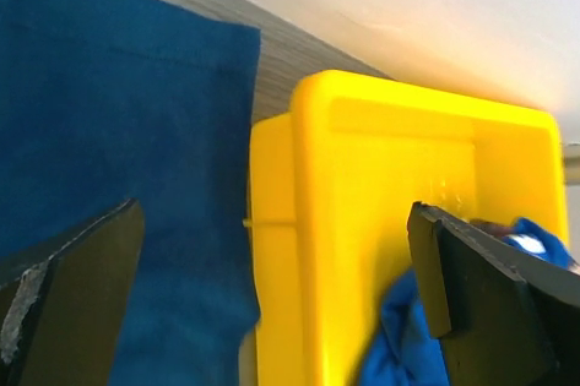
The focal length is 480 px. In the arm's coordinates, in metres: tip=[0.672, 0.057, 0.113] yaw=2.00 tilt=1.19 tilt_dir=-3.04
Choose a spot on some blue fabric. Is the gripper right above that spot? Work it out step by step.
Blue fabric: pixel (58, 93)
Where the gripper would land: (159, 226)
Error right in the image ≈ -0.048 m
Error up in the image ≈ 0.051 m
Image right, in the arm's axes = (cos(yaw), sin(yaw)) = (cos(2.00), sin(2.00)) = (-0.416, 0.909)
Image up, in the arm's axes = (-sin(yaw), cos(yaw)) = (-0.909, -0.416)
Move = error right × image right + error up × image up = -0.048 × (-0.416, 0.909) + 0.051 × (-0.909, -0.416) = (-0.026, -0.065) m
Target = tip + move = (0.672, 0.057) + (-0.026, -0.065) = (0.646, -0.008) m
Distance to move = √((-0.026)² + (-0.065)²) = 0.070 m
Lined up (within 0.02 m)? 0.070 ≥ 0.02, so no
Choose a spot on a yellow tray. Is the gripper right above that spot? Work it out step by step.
Yellow tray: pixel (363, 146)
Where the gripper would land: (159, 226)
Error right in the image ≈ 0.131 m
Error up in the image ≈ 0.056 m
Image right, in the arm's axes = (cos(yaw), sin(yaw)) = (cos(2.00), sin(2.00)) = (-0.416, 0.909)
Image up, in the arm's axes = (-sin(yaw), cos(yaw)) = (-0.909, -0.416)
Move = error right × image right + error up × image up = 0.131 × (-0.416, 0.909) + 0.056 × (-0.909, -0.416) = (-0.105, 0.096) m
Target = tip + move = (0.672, 0.057) + (-0.105, 0.096) = (0.567, 0.153) m
Distance to move = √((-0.105)² + 0.096²) = 0.142 m
Lined up (within 0.02 m)? 0.142 ≥ 0.02, so no
